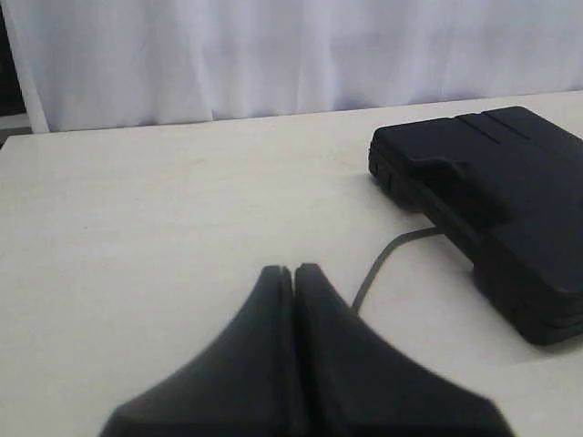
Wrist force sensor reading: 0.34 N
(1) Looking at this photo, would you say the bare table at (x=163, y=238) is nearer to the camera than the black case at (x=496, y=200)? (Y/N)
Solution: N
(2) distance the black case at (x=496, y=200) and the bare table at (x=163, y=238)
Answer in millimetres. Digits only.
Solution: 309
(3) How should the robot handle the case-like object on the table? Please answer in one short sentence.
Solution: Grip it firmly by an edge and take care not to snag the cord beside it.
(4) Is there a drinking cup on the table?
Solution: No, there is no cup.
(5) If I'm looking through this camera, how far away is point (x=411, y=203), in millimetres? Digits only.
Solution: 485
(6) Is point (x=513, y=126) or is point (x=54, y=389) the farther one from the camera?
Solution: point (x=513, y=126)
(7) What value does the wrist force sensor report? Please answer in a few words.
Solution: It reports 0.34 N.
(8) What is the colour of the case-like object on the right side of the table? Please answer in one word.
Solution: Black
